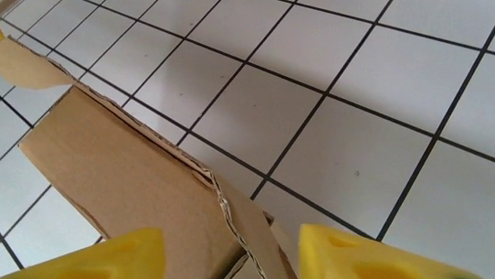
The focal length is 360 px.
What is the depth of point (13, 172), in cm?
42.0
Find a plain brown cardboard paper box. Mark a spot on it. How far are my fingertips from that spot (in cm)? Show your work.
Where the fingertips would meet: pixel (230, 245), depth ≈ 9.3 cm
Plain brown cardboard paper box: pixel (122, 174), depth ≈ 17.2 cm
Forward = object depth - fingertip depth = 17.2 - 9.3 = 7.9 cm
Right of the fingertips ≈ -5.0 cm
Down from the fingertips ≈ -0.5 cm
Straight-line distance = √(forward² + right² + down²) = √(7.9² + (-5.0)² + (-0.5)²) = 9.4 cm
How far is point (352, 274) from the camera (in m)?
0.07
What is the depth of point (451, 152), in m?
0.28
